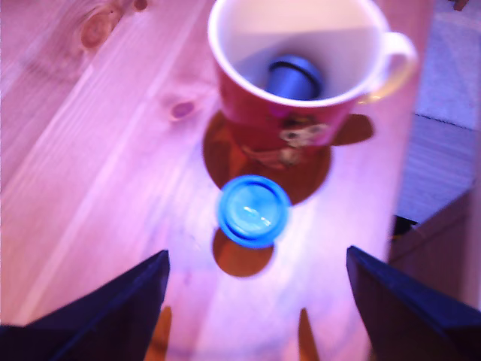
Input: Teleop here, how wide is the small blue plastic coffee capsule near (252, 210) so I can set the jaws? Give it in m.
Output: 0.032m.
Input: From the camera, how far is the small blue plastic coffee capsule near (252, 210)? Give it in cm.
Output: 15.6cm.
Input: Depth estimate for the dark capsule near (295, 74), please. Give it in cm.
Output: 19.6cm.
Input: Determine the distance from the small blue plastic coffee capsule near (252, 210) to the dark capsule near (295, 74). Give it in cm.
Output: 8.9cm.
